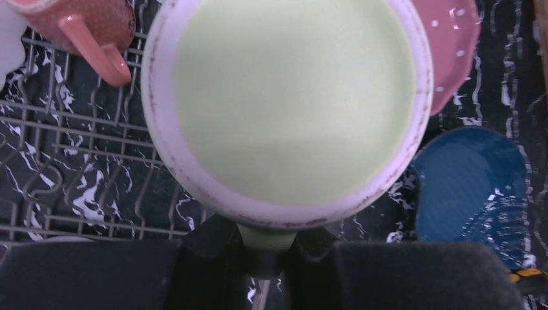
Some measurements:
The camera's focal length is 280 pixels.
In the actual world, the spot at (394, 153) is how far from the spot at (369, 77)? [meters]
0.021 meters.
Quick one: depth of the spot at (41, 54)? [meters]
0.248 meters.
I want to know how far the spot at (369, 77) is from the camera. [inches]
2.8 inches.
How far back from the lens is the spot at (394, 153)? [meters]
0.073 meters.
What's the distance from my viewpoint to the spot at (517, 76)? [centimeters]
34.1 centimeters.
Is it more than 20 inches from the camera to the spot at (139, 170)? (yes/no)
No.
